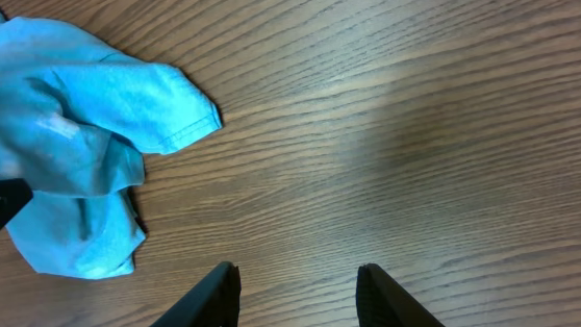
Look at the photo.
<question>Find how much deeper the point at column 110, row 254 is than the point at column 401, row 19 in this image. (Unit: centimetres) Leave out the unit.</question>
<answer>10.2</answer>
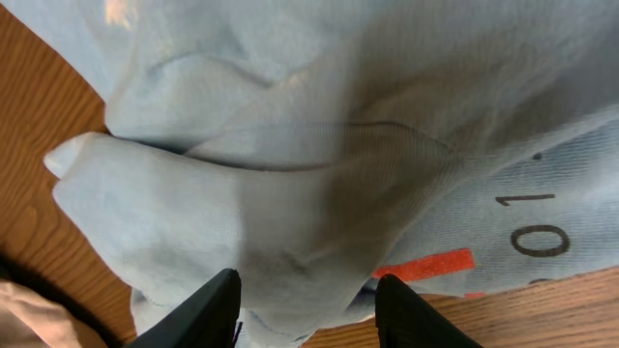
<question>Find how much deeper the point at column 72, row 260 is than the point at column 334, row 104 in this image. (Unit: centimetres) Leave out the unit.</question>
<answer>14.0</answer>
